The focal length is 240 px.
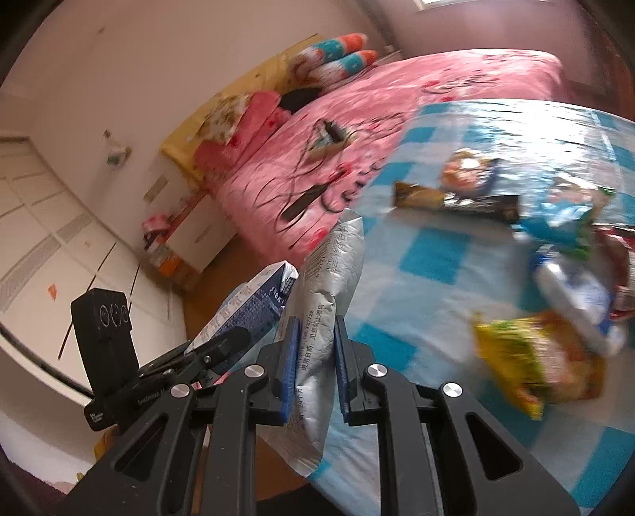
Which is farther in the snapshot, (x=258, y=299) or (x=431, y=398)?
(x=258, y=299)

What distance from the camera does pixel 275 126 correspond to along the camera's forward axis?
1.505m

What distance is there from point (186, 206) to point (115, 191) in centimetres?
72.5

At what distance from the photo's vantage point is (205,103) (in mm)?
1566

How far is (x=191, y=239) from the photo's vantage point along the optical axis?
165.3 centimetres

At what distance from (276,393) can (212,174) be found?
1.818m

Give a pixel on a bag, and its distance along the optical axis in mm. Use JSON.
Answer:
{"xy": [322, 318], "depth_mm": 105}

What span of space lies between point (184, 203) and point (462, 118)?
6.934 ft

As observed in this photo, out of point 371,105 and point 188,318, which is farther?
point 188,318

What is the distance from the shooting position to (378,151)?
58.2 centimetres

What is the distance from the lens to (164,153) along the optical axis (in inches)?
60.53

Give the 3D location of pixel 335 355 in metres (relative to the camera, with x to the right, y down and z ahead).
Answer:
(0.007, 0.038, 0.095)

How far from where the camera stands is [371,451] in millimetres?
130

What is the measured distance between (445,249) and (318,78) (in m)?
1.984

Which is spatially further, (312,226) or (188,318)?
(188,318)

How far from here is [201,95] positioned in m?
1.544

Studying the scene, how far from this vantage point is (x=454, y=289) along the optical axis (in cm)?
17.3

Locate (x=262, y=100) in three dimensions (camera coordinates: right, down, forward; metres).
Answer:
(-0.389, -1.107, 1.372)
